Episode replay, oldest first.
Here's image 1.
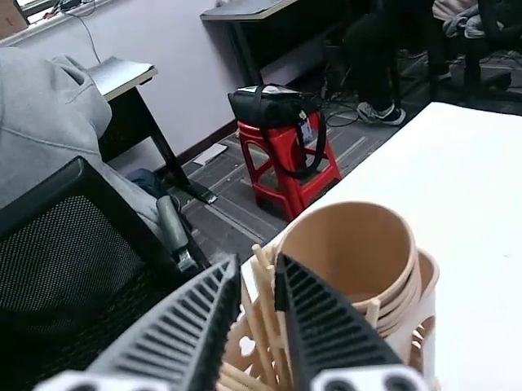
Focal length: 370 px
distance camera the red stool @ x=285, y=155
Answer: 1.44 metres
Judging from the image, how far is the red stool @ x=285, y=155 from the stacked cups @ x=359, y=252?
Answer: 1.22 metres
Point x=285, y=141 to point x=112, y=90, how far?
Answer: 0.71 metres
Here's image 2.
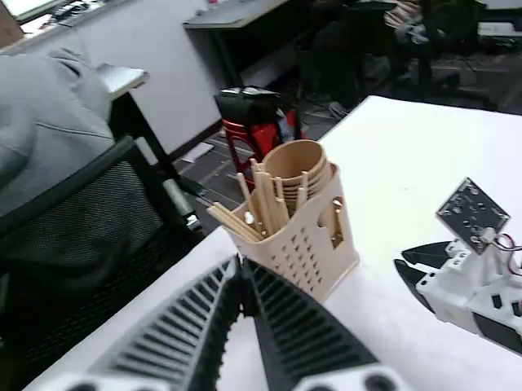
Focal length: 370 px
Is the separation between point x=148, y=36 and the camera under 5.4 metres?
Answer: Yes
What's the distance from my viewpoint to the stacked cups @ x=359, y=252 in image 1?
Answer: 0.23 metres
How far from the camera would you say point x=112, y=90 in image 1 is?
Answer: 1.45 metres
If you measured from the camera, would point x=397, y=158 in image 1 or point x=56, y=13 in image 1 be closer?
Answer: Point x=397, y=158 in image 1
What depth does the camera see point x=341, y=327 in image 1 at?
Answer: 0.09 metres
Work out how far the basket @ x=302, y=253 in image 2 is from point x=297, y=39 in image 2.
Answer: 2.52 metres
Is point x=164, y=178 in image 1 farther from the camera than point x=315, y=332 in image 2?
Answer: Yes
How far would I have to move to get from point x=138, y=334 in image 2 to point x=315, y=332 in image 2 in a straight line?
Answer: 0.04 metres
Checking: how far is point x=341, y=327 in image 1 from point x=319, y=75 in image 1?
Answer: 2.60 metres
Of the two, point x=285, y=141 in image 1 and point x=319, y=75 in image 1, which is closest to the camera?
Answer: Point x=285, y=141 in image 1
